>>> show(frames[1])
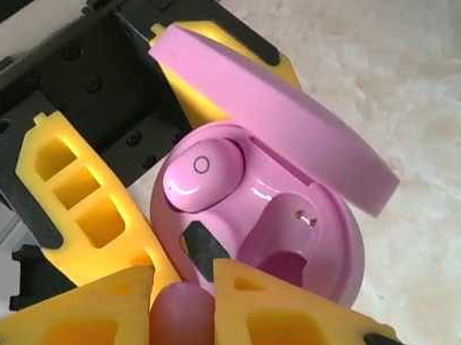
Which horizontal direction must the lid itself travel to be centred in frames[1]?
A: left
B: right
A
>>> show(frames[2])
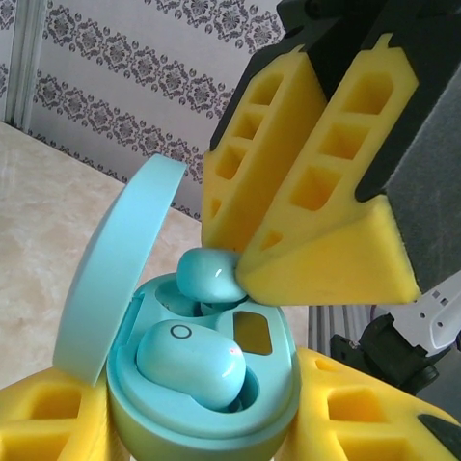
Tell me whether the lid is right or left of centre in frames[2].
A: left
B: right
A
